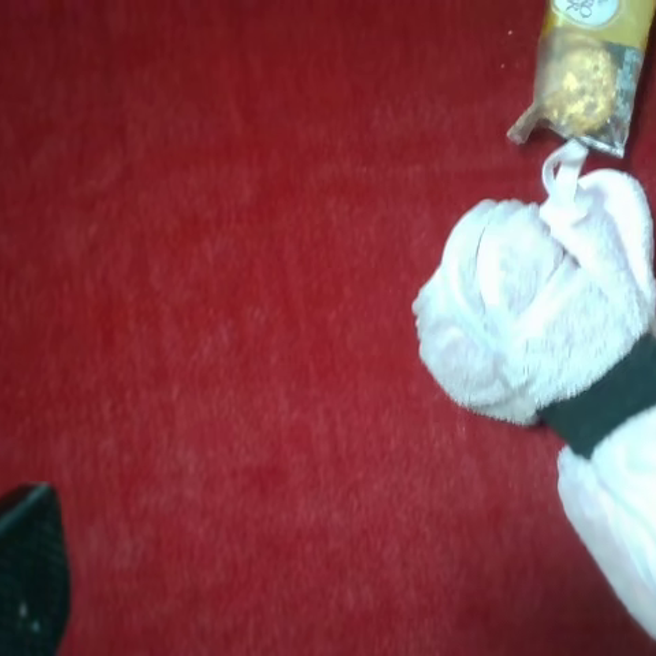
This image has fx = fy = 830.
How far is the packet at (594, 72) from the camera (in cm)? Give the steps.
Actual size ~ 4.3 cm
Edges: (538, 61), (637, 82)
Size in the image = sqrt((637 - 538)**2 + (82 - 61)**2) = 101 px
Distance from the camera = focal length * actual size / size in the image = 830 * 4.3 / 101 = 35.3 cm
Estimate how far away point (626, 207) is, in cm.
33.4
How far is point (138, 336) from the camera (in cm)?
38.4
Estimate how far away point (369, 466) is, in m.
0.38
